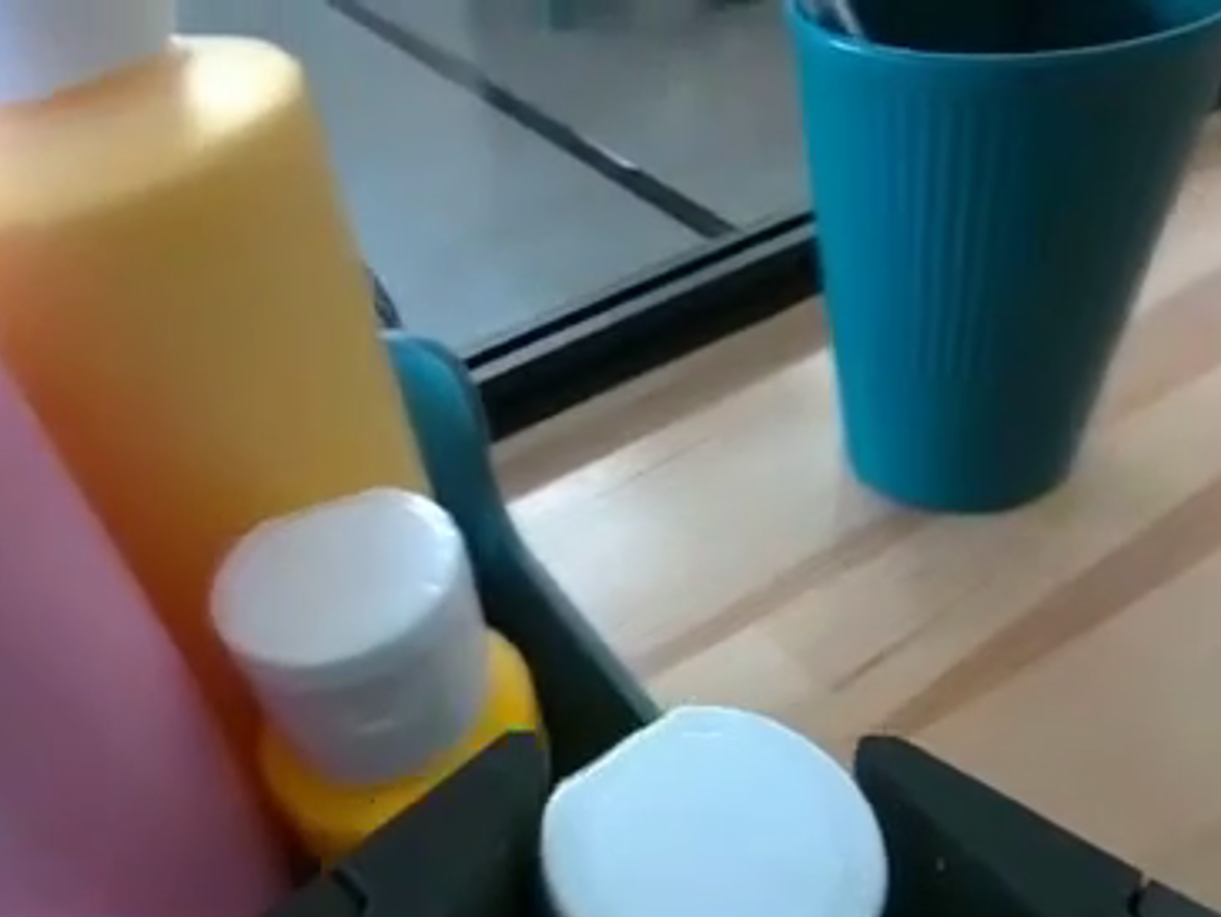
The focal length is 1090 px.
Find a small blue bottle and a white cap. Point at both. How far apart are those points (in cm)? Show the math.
Small blue bottle: pixel (710, 851), depth ≈ 8.6 cm
White cap: pixel (346, 617), depth ≈ 10.6 cm
Offset across the image ≈ 3.8 cm
Depth offset = 10.6 - 8.6 = 2.0 cm
Straight-line distance = √(offset across the image² + depth offset²) = √(3.8² + 2.0²) = 4.3 cm
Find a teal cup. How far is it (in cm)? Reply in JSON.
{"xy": [1008, 112], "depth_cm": 17.4}
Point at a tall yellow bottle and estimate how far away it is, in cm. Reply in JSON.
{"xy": [102, 189], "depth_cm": 10.0}
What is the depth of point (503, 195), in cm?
239.8
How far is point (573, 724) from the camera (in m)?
0.169
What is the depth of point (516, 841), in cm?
8.8
